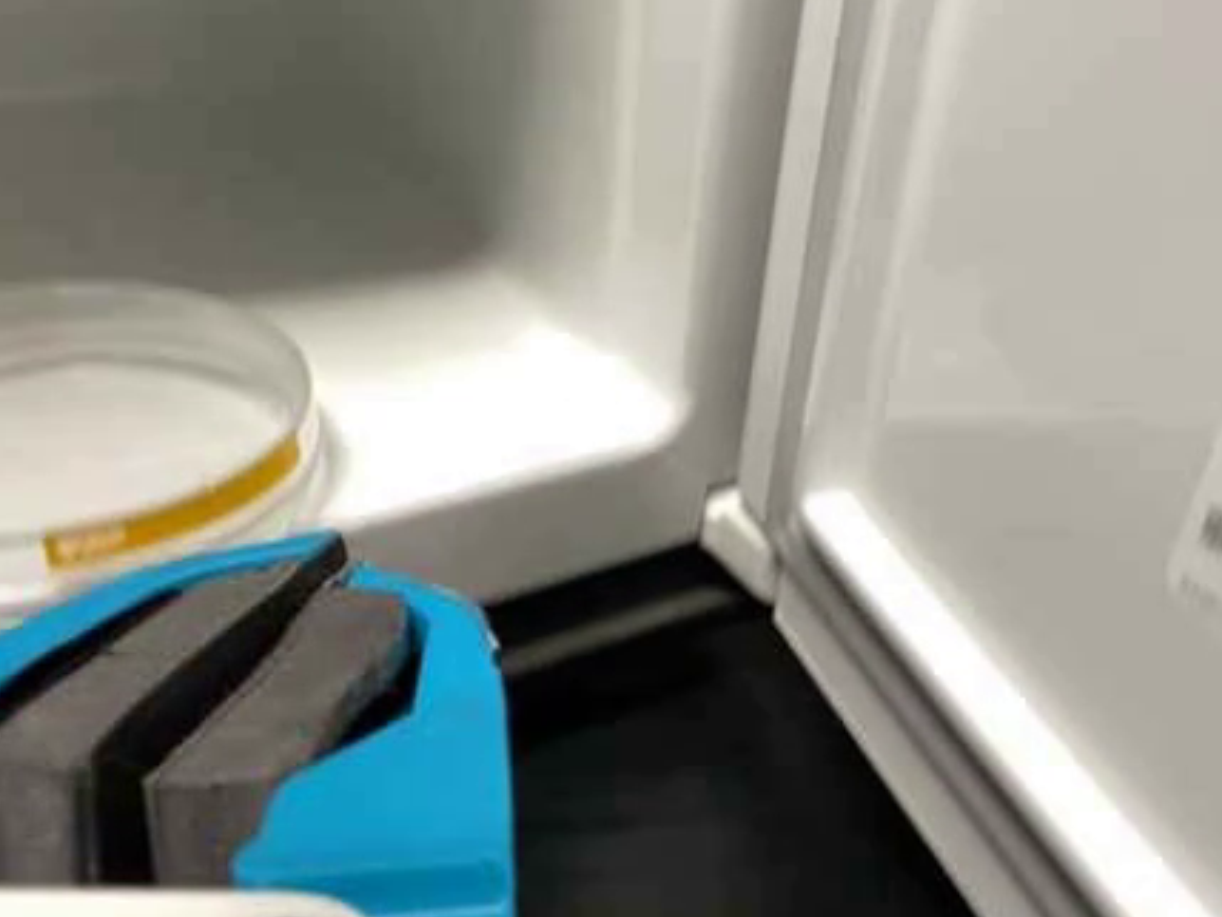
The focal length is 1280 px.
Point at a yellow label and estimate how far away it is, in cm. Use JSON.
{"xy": [75, 548], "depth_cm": 22.3}
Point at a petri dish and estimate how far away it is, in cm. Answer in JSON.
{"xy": [7, 448], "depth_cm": 27.7}
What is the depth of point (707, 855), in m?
0.316
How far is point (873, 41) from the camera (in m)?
0.233
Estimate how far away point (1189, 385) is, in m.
0.177
